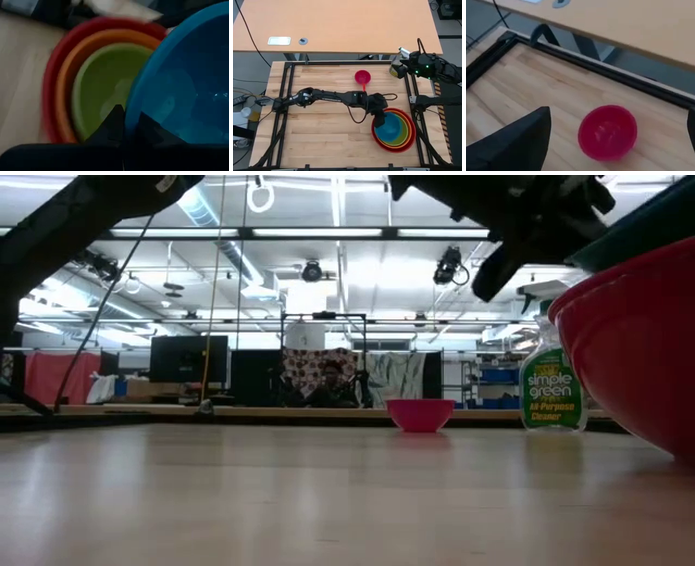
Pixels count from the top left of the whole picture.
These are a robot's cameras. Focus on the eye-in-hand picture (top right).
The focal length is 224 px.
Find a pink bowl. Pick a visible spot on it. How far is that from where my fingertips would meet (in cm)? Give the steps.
Where the fingertips would meet: pixel (620, 115), depth ≈ 10.9 cm
Pink bowl: pixel (607, 132), depth ≈ 46.6 cm
Forward = object depth - fingertip depth = 46.6 - 10.9 = 35.7 cm
Right of the fingertips ≈ 0.8 cm
Down from the fingertips ≈ 9.6 cm
Straight-line distance = √(forward² + right² + down²) = √(35.7² + 0.8² + 9.6²) = 37.0 cm
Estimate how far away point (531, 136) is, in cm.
8.3
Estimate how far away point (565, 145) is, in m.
0.49
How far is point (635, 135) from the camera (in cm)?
40.9
